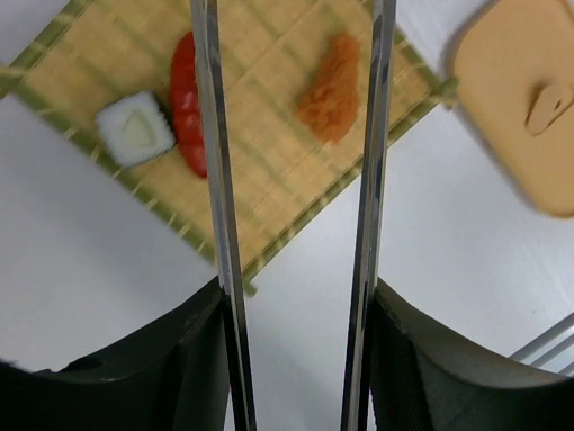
estimated depth of point x=194, y=222	32.2 centimeters
point x=178, y=261 depth	33.9 centimeters
more distant: point x=534, y=379 or point x=54, y=80	point x=54, y=80
camera depth of point x=430, y=44	31.7 centimeters
sensor-to-point x=522, y=179 distance	35.2 centimeters
direct distance point x=194, y=222–point x=522, y=179	26.3 centimeters
sensor-to-point x=44, y=163 distance	30.6 centimeters
point x=178, y=261–point x=430, y=44 distance	24.7 centimeters
